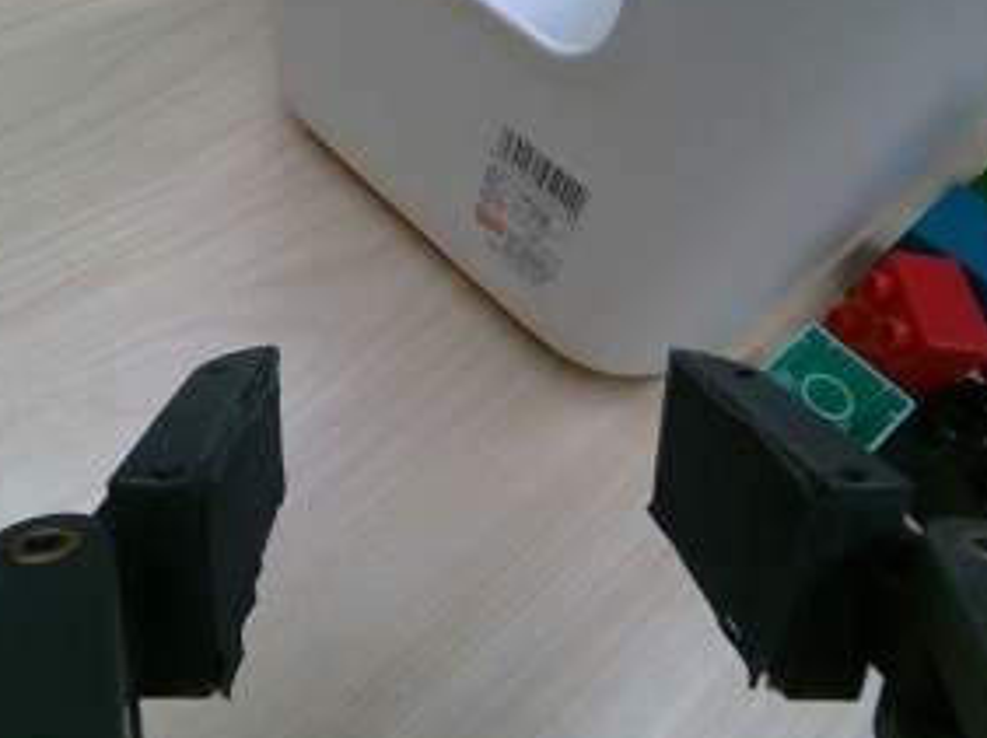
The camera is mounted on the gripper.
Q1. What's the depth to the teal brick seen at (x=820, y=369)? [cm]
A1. 19.8 cm.

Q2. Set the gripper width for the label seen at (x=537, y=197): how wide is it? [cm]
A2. 2.6 cm.

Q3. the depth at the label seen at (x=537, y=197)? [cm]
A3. 16.8 cm.

